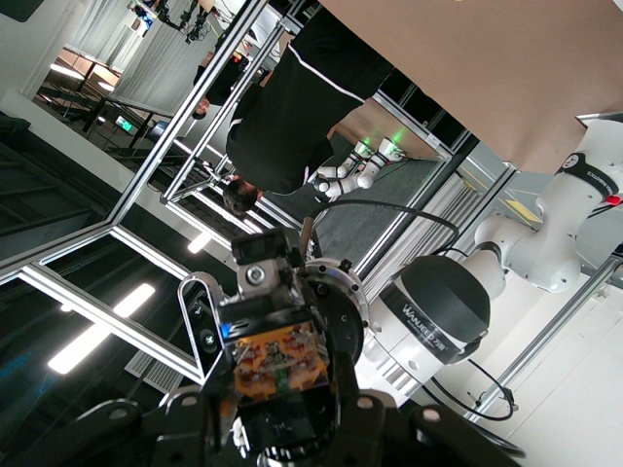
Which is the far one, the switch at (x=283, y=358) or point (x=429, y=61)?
point (x=429, y=61)

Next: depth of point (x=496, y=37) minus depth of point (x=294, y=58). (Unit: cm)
-88.2

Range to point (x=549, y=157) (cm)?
123.2

